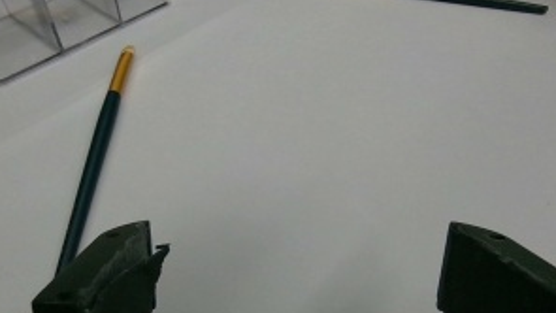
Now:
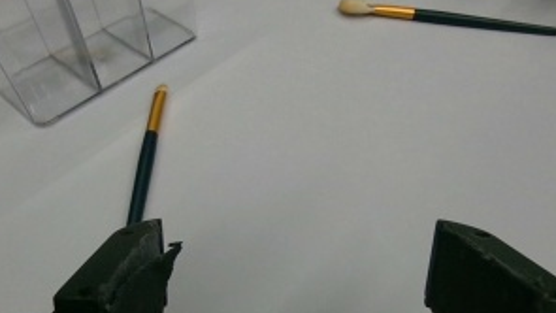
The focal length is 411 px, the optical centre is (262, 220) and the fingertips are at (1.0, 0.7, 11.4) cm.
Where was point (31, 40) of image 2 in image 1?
out of view
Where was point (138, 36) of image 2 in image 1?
[106, 0]
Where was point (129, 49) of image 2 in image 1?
[96, 12]
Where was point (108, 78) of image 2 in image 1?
[70, 39]
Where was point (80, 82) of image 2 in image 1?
[40, 42]
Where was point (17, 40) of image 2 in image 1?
out of view
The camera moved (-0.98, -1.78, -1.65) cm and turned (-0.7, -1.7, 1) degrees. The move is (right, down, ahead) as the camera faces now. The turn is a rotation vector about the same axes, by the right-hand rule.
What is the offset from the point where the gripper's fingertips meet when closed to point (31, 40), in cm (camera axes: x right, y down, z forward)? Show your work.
In image 1: out of view, so can't triangulate
Depth by eye ≈ 20.5 cm
Right of the camera ≈ -11.7 cm
Down from the camera ≈ -9.1 cm
Offset = (right, down, depth) - fingertips = (-11.7, -9.1, 20.5) - (1.0, 0.7, 11.4) = (-12.7, -9.8, 9.1) cm
Between the fingers? no
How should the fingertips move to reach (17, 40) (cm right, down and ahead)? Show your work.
In image 1: out of view, so can't triangulate
Depth by eye ≈ 20.1 cm
Right of the camera ≈ -12.1 cm
Down from the camera ≈ -8.9 cm
Offset = (right, down, depth) - fingertips = (-12.1, -8.9, 20.1) - (1.0, 0.7, 11.4) = (-13.1, -9.6, 8.7) cm
Between the fingers? no
